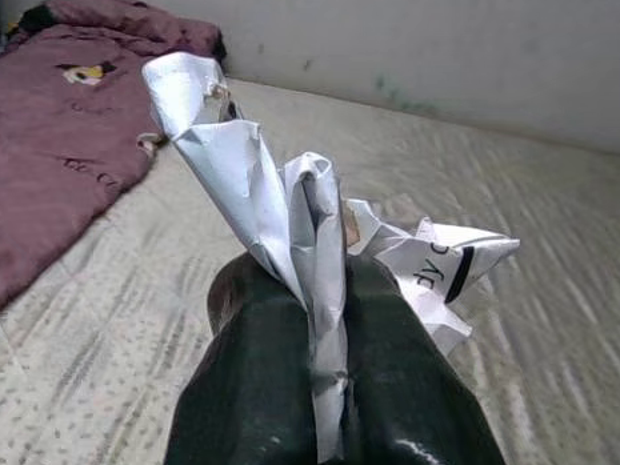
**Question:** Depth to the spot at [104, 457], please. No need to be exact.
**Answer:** 452 mm

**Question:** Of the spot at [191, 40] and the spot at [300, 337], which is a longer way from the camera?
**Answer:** The spot at [191, 40]

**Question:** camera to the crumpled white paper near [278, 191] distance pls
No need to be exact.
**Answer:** 79 mm

